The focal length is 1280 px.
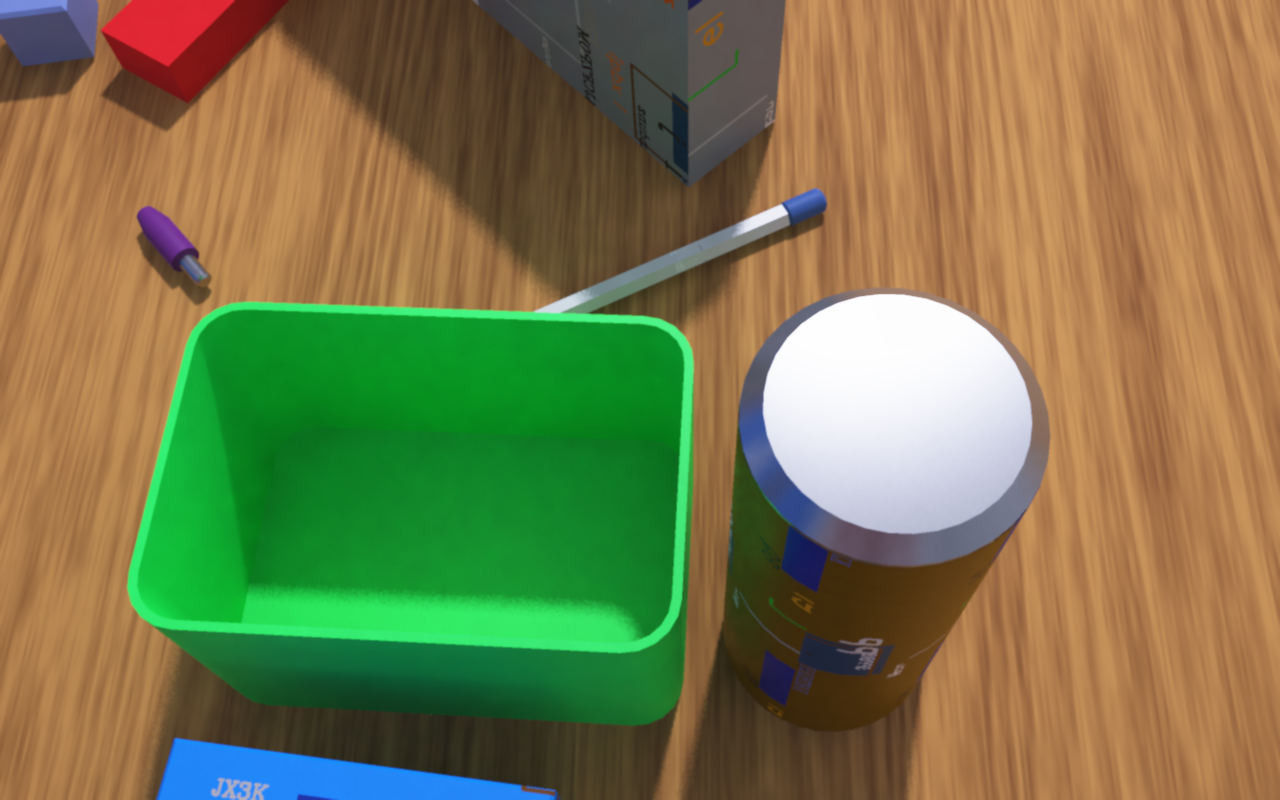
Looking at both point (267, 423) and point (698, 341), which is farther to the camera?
point (698, 341)

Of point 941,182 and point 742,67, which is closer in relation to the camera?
point 742,67

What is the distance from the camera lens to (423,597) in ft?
1.12

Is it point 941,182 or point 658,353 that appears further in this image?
point 941,182

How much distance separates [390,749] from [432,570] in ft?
0.16

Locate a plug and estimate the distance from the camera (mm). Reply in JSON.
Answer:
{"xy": [173, 245], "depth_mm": 388}

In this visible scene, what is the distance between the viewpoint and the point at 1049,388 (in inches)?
14.40

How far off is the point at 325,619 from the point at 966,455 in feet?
0.64

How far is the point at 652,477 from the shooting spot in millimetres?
355

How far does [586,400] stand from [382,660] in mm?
91

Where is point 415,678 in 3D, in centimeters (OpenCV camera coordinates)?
(-5.2, 6.5, 29.7)

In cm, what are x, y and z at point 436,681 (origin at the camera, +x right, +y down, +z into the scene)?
(-4.7, 6.6, 29.8)

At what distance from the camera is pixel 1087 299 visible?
1.241ft

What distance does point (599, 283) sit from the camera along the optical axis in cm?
37.8

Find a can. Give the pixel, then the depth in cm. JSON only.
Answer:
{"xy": [871, 497], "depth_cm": 20.9}

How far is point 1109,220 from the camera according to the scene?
1.281 feet

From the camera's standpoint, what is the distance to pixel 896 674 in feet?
0.91

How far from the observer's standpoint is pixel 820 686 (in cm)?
28.3

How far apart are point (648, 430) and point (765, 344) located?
0.425 feet
